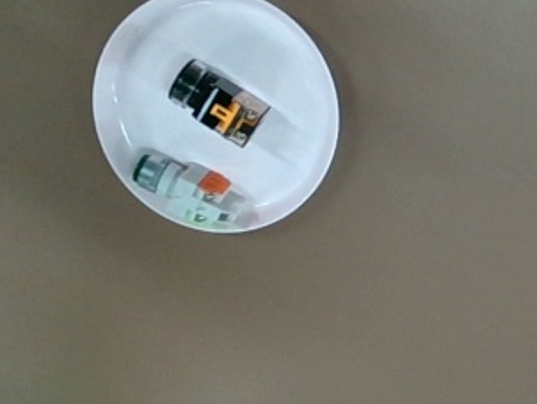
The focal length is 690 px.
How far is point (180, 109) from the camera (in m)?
0.511
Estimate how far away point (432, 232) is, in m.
0.528
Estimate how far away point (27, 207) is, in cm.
56.0
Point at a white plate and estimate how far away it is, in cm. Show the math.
Location: (224, 27)
Opposite edges: (125, 20), (305, 199)
Size in pixels = √((305 − 125)² + (199 − 20)²) = 254 px
Real size ≈ 18.2 cm
Depth = focal length × real size / size in pixels = 690 × 18.2 / 254 = 49.4 cm
